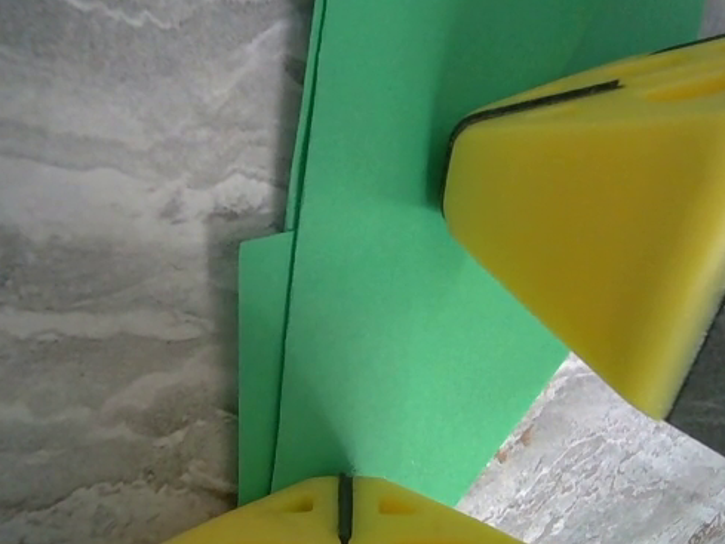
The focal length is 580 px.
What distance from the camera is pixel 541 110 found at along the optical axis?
0.077 metres

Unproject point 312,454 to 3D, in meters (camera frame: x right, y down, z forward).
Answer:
(-0.008, 0.027, 0.086)

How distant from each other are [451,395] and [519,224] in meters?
0.040

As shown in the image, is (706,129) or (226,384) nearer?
(706,129)

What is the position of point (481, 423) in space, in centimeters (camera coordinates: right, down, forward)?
(2.2, 2.9, 11.0)

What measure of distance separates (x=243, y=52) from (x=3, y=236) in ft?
0.105

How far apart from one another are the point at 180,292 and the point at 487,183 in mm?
41

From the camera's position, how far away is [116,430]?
0.219ft

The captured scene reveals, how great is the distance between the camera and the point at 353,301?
0.084 m

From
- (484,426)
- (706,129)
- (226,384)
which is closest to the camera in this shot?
(706,129)

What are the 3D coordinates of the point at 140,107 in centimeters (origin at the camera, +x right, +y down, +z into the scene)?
(-2.3, -1.7, 6.0)

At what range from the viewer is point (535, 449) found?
129mm

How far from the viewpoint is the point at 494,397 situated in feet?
0.363

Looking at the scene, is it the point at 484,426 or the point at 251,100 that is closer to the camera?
the point at 251,100

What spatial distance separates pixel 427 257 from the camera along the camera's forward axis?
0.298ft

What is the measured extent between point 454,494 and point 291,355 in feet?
0.172

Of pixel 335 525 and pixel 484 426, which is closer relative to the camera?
pixel 335 525

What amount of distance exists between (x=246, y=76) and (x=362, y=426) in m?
0.054

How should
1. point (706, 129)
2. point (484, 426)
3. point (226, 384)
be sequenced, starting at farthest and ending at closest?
point (484, 426) > point (226, 384) > point (706, 129)

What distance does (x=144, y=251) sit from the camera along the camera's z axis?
64 mm

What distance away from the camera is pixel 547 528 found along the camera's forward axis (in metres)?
0.142

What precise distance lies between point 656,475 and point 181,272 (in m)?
0.166

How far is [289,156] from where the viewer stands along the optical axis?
0.072 m
